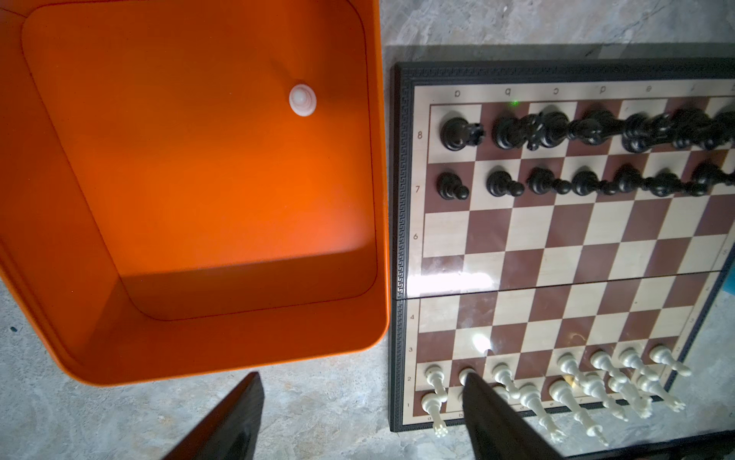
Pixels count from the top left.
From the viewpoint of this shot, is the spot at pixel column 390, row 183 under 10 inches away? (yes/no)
yes
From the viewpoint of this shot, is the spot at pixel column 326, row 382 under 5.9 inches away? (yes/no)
no
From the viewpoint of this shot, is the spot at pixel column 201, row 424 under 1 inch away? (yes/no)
no
